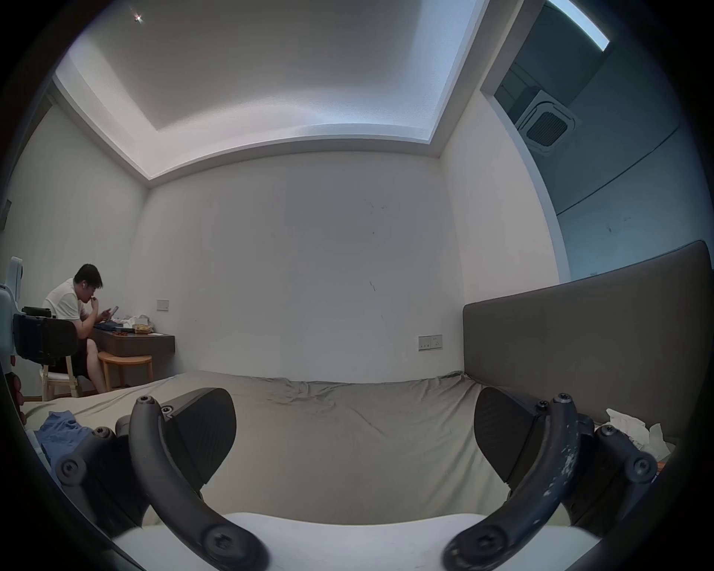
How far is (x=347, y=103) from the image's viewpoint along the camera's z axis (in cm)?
145.0

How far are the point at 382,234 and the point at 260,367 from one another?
4.225ft

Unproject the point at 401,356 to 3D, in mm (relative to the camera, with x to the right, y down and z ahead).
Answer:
(293, 472, 1345)

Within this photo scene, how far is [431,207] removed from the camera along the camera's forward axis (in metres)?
1.549

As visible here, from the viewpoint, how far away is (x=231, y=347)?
131.3 cm

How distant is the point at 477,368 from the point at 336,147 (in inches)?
79.06

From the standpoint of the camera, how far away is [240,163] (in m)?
1.576

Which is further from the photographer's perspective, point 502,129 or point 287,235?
point 287,235

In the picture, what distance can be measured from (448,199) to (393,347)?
1267 millimetres

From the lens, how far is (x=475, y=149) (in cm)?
109.4

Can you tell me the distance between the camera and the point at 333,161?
62.95 inches

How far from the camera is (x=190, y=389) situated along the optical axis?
0.853m

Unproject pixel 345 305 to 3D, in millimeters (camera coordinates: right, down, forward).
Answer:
(-76, 125, 1397)

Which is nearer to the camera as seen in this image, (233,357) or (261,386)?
(261,386)

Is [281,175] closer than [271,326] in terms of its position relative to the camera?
No

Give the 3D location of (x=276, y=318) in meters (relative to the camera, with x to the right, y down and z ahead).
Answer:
(-0.550, 0.217, 1.364)

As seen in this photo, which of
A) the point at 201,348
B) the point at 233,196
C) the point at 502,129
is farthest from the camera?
the point at 233,196

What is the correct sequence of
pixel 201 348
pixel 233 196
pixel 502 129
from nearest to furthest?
pixel 502 129, pixel 201 348, pixel 233 196

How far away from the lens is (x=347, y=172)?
1.581 metres

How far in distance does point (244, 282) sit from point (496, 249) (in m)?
1.671

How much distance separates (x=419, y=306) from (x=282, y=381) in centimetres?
105.8

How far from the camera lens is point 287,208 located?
1504mm

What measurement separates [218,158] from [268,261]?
4.052 ft
